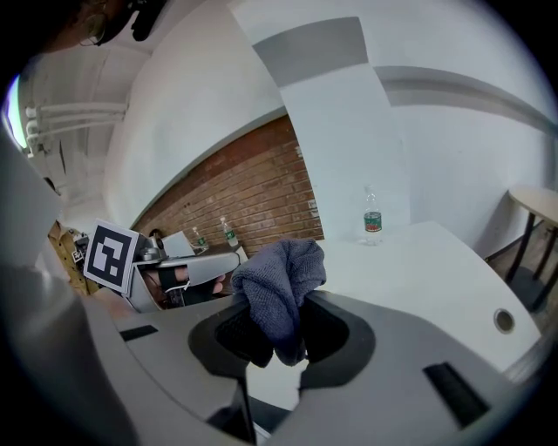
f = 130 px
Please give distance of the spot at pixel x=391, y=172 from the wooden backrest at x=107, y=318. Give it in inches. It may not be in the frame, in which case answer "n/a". n/a
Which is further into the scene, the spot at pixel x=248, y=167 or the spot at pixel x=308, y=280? the spot at pixel x=248, y=167
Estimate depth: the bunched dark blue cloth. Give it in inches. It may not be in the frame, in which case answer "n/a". approximately 3.4in
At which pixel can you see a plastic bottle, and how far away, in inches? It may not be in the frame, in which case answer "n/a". x=372, y=220, 15.6in
